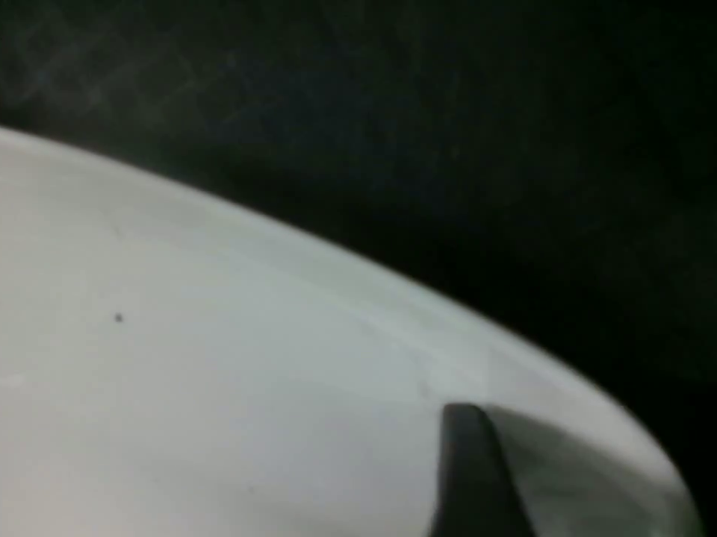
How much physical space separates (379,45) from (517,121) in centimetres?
2.7

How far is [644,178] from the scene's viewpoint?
0.11m

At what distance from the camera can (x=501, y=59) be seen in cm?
11.0

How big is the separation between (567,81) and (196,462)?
102mm

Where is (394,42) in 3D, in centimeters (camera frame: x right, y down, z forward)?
(0.6, -3.8, 11.5)

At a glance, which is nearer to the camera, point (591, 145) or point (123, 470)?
point (591, 145)

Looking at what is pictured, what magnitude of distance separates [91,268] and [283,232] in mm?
46

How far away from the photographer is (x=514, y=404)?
10.7cm

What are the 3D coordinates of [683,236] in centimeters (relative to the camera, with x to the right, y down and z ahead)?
(5.0, -0.5, 10.6)

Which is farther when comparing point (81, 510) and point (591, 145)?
point (81, 510)

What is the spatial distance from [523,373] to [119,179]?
0.08m

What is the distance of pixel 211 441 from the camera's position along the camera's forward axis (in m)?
0.14

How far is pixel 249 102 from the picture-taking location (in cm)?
12.5

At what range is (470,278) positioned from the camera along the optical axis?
117 mm

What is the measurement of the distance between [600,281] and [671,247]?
1.2 cm

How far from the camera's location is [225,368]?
133 millimetres

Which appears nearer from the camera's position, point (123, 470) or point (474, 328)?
point (474, 328)

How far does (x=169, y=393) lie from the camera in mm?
140

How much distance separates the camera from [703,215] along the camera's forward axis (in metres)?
0.10

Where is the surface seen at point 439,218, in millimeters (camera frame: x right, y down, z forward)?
(14, -9, 117)
